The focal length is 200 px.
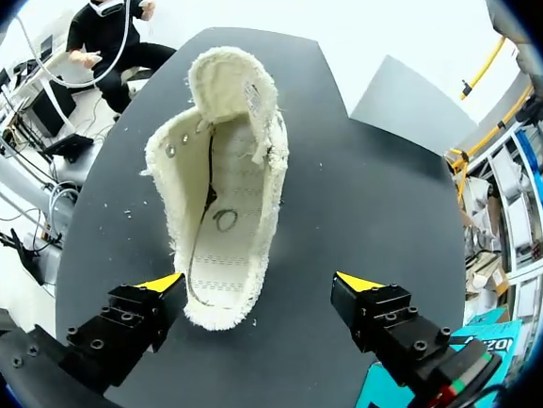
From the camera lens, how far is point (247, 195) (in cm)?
20.4

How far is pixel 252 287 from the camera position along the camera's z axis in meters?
0.138

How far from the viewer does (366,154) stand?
10.83 inches

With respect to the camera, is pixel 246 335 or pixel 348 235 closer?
pixel 246 335

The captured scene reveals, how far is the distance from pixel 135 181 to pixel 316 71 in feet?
1.326

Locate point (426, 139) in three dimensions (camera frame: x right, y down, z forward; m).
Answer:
(0.329, -0.135, 0.308)

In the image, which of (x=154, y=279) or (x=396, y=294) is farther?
(x=154, y=279)

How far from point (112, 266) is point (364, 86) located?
1.368ft

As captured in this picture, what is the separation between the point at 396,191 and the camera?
10.18 inches

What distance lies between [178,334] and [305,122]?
0.312 metres

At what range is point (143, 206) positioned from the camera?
0.615 ft

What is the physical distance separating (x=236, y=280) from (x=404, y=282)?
21.4 centimetres

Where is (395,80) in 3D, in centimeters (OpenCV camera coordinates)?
(18.8, -18.4, 21.0)

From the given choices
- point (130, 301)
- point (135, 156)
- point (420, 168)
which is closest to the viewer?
point (130, 301)

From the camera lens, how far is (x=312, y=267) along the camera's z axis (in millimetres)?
196

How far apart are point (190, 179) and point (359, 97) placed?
0.284 m

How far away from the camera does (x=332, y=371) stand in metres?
0.151

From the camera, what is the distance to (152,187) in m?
0.198

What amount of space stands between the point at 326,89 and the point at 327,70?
10.1 cm

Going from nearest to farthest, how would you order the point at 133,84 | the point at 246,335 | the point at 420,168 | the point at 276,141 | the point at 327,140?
1. the point at 276,141
2. the point at 246,335
3. the point at 327,140
4. the point at 420,168
5. the point at 133,84

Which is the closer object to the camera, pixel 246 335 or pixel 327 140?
pixel 246 335

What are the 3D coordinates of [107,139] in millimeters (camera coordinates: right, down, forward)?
(-245, -99, 212)

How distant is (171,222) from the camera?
5.09 inches
